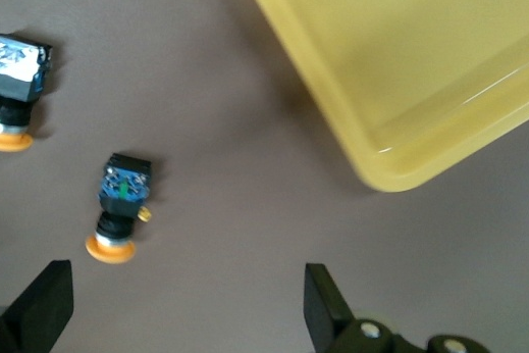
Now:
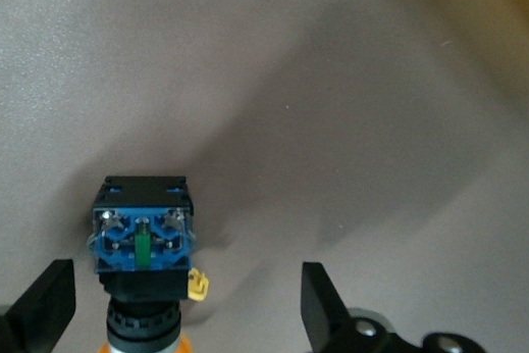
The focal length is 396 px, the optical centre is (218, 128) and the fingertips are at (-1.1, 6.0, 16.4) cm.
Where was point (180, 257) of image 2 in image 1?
[139, 198]
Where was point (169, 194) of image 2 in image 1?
[141, 168]
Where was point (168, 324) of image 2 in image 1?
[126, 229]
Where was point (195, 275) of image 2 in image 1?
[145, 210]
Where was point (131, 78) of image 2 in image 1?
[136, 109]
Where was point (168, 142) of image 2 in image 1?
[147, 143]
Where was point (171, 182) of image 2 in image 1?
[143, 163]
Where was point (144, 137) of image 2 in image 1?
[135, 138]
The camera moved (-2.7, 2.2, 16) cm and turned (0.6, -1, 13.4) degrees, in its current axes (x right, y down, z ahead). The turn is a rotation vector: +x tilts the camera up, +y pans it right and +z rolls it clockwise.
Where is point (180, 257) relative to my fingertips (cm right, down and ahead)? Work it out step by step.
Match in image 1: (139, 198)
Lens distortion: small
Without the rotation = (139, 198) rotated by (-0.6, 1, -13.4) degrees = (165, 218)
Shift in y = 218 − 257 = -39 px
Pixels from centre = 218 − 128 = 90 px
Depth = (focal length × move down − pixels from centre × move ahead) ÷ shift = (396 × 2.2 − 90 × 16) ÷ (-39) = (871.2 − 1440) ÷ (-39) = -568.8 ÷ (-39) = 14.6 cm
Right of the camera = (x − centre x) × depth ÷ focal length = (180 − 218) × 14.6 ÷ 396 = -1.4 cm
Down from the camera = (y − centre y) × depth ÷ focal length = (257 − 128) × 14.6 ÷ 396 = 4.8 cm
Offset = (right, down, depth) − fingertips = (-1.4, 4.8, 14.6) − (-1.1, 6.0, 16.4) = (-0.3, -1.2, -1.8) cm
Between the fingers? maybe
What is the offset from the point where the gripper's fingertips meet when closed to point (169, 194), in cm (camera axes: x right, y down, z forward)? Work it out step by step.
Match in image 1: (141, 168)
Lens distortion: small
Without the rotation = (141, 168) rotated by (-0.6, 1, -13.4) degrees = (160, 188)
Shift in x = 160 − 169 = -9 px, too small to triangulate
Depth by eye ≈ 14.4 cm
Right of the camera = (x − centre x) × depth ÷ focal length = (169 − 218) × 14.4 ÷ 396 = -1.8 cm
Down from the camera = (y − centre y) × depth ÷ focal length = (194 − 128) × 14.4 ÷ 396 = 2.4 cm
Offset = (right, down, depth) − fingertips = (-1.8, 2.4, 14.4) − (-1.1, 6.0, 16.4) = (-0.7, -3.6, -2.0) cm
Between the fingers? no
